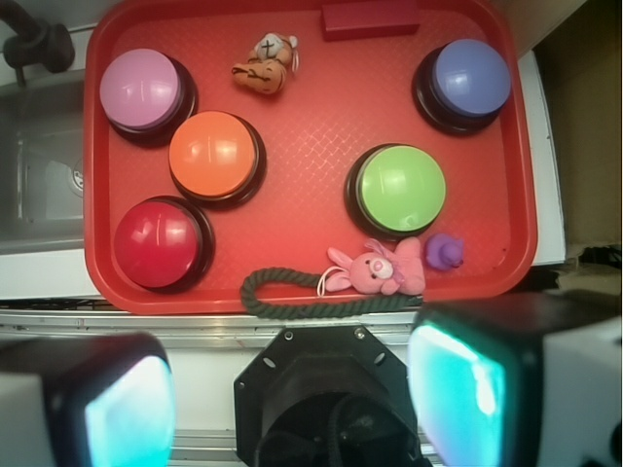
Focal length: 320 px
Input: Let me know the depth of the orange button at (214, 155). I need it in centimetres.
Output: 26.1 cm
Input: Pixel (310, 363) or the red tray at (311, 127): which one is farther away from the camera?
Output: The red tray at (311, 127)
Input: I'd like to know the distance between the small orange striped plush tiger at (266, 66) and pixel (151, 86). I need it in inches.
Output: 4.0 in
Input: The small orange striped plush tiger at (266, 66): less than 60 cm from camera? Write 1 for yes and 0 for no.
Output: 1
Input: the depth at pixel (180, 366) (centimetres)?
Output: 28.7 cm
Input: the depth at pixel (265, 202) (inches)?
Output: 11.4 in
